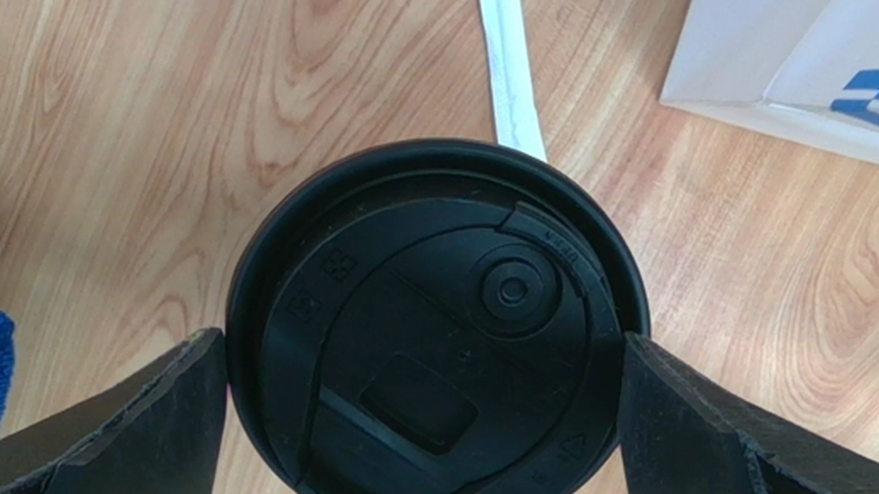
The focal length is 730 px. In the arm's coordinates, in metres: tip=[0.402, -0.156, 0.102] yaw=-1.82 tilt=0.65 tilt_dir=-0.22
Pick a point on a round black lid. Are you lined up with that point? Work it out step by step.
Round black lid: pixel (437, 293)
Where the gripper would land if lowered straight down: (426, 355)
Offset right in the picture ≈ 0.002 m
Offset up in the picture ≈ 0.016 m
Picture right, in the arm's axes = (cos(yaw), sin(yaw)) = (cos(-1.82), sin(-1.82)) = (-0.247, -0.969)
Picture up, in the arm's axes = (-sin(yaw), cos(yaw)) = (0.969, -0.247)
Move = offset right * picture right + offset up * picture up = 0.002 * (-0.247, -0.969) + 0.016 * (0.969, -0.247) = (0.015, -0.006) m
New position = tip + move = (0.402, -0.156) + (0.015, -0.006) = (0.417, -0.162) m
Length of the move = sqrt(0.015^2 + (-0.006)^2) = 0.016 m
Lined up (within 0.02 m)? 0.016 < 0.02, so yes
